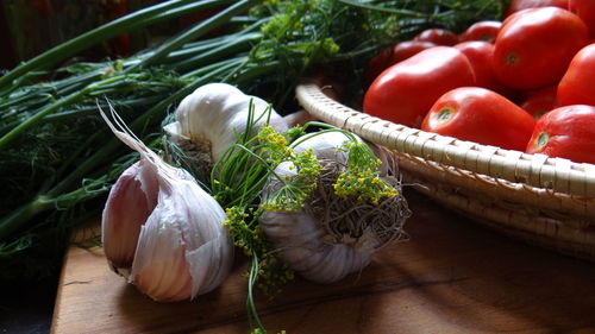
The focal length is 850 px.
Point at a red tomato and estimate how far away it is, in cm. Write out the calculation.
Pixel: (480, 118)
Endpoints: (430, 109), (532, 128)
Span in pixels = sqrt((532 - 430)^2 + (128 - 109)^2) = 104 px
Actual span: about 5.8 cm
Depth = focal length * actual span / span in pixels = 850 * 5.8 / 104 = 47.4 cm
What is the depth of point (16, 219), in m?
0.49
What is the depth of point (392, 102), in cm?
51.6
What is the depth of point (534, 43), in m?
0.50
